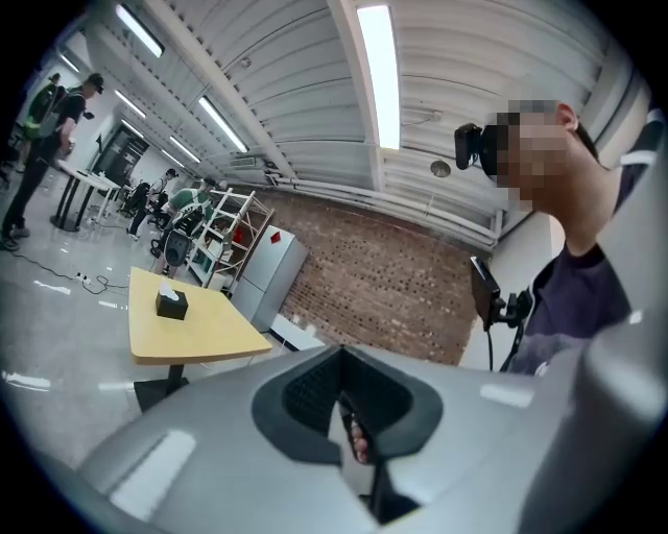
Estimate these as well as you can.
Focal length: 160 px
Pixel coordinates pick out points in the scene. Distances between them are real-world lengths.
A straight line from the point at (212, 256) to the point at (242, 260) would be 0.6 m long.
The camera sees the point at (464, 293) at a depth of 1.8 m.
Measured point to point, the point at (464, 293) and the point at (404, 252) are 1.0 m apart.
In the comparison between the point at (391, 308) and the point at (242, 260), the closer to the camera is the point at (391, 308).
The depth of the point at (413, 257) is 2.1 m.
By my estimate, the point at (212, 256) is 2.4 m from the camera.
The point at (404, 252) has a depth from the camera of 2.2 m.
